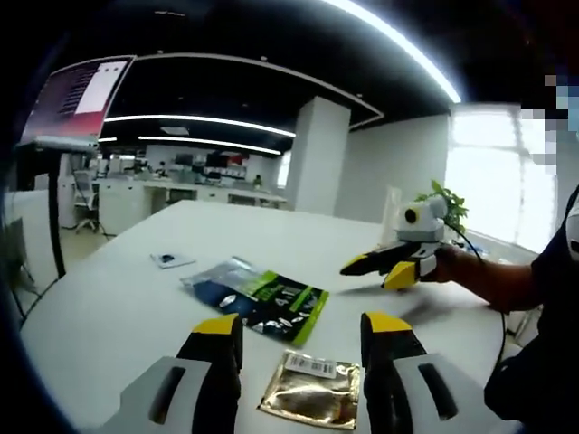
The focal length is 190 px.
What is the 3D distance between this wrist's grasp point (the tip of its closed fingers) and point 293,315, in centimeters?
7.6

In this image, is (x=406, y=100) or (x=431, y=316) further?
(x=406, y=100)

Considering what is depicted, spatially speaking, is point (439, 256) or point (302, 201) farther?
point (302, 201)

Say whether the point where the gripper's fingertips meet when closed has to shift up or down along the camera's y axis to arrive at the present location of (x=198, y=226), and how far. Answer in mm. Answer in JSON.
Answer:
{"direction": "up", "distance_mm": 55}

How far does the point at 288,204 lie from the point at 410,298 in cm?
298.0

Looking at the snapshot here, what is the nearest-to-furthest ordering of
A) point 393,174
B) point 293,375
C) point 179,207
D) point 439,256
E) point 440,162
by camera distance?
point 293,375
point 439,256
point 179,207
point 440,162
point 393,174

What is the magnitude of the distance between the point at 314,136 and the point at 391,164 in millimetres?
1414

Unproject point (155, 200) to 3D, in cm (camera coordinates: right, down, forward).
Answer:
(-213.7, -41.6, 225.7)

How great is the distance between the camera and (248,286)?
22.6 cm

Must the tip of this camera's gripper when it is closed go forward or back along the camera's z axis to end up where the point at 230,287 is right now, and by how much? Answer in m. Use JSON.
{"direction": "forward", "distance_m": 0.088}

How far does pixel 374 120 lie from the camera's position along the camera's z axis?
10.358 feet

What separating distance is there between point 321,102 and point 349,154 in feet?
5.256

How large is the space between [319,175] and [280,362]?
3009 millimetres

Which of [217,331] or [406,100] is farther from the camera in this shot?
[406,100]

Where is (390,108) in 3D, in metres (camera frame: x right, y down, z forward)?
(1.604, -2.084, 2.601)

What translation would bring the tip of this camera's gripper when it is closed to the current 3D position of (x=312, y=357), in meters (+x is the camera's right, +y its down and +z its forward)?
(0.014, 0.057, 0.009)

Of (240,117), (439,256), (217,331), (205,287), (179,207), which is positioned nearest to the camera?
(217,331)

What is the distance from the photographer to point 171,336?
0.115 m

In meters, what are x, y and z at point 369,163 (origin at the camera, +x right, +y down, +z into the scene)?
(1.388, -1.270, 3.427)

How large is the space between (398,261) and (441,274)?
8.0cm

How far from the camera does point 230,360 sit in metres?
0.065

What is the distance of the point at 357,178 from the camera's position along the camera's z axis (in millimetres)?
3733

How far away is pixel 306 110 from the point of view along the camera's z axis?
115.40 inches

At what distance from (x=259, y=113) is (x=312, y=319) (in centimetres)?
451.5

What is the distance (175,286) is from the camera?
0.189m

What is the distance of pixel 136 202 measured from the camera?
177.9 cm

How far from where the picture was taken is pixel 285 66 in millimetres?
2009
